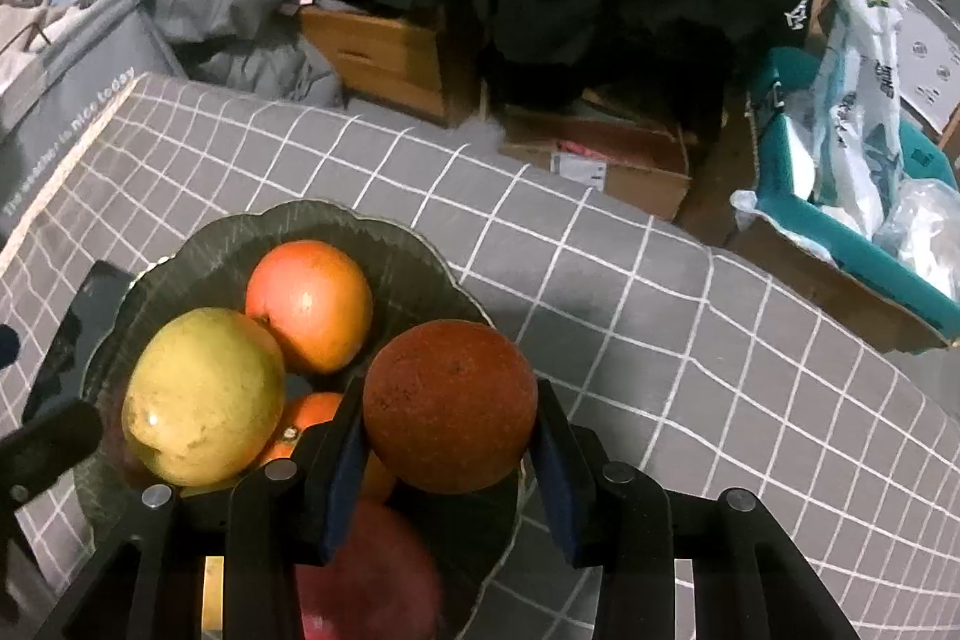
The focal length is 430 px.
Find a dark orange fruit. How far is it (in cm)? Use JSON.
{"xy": [451, 405], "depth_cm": 8.9}
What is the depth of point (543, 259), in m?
0.22
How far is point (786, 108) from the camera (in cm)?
28.1
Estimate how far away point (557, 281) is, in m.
0.21
